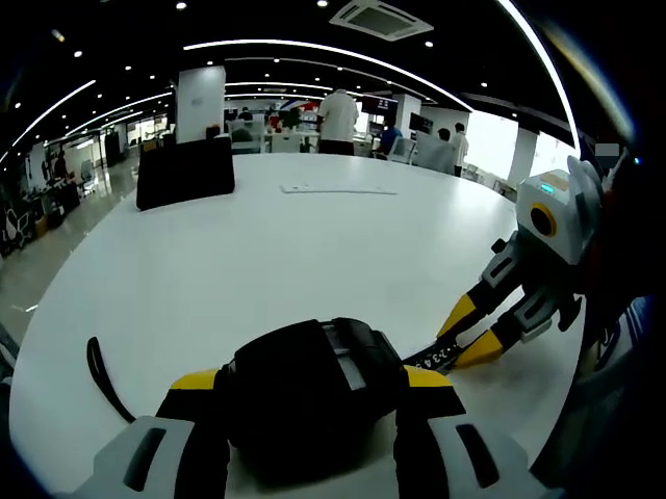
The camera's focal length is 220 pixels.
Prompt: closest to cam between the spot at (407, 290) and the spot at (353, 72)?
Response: The spot at (407, 290)

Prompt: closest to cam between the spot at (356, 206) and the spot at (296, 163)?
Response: The spot at (356, 206)

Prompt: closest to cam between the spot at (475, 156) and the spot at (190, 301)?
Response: The spot at (190, 301)

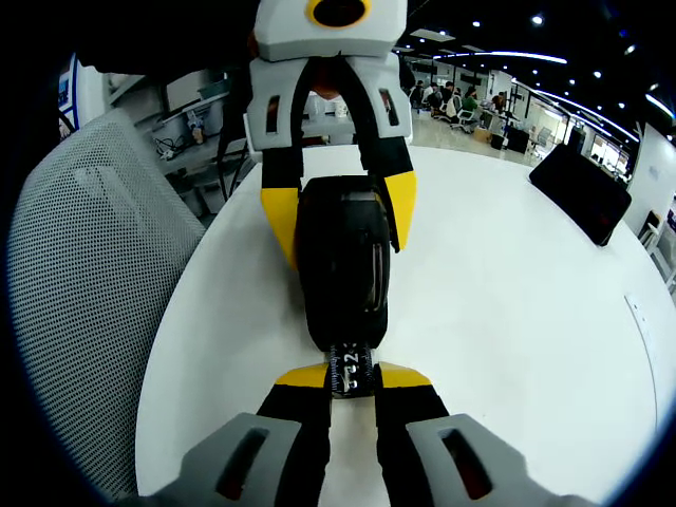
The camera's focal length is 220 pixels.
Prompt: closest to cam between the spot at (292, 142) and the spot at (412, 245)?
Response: The spot at (292, 142)

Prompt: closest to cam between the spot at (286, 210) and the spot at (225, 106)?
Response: The spot at (286, 210)

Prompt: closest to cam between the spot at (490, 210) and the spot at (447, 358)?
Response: The spot at (447, 358)

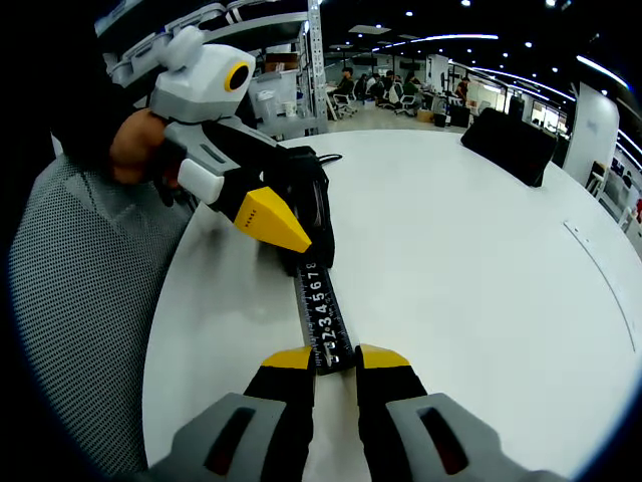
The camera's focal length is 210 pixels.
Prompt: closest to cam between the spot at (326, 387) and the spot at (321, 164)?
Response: The spot at (326, 387)

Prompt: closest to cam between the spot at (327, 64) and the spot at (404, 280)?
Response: The spot at (404, 280)

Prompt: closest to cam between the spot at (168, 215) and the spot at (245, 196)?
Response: The spot at (245, 196)

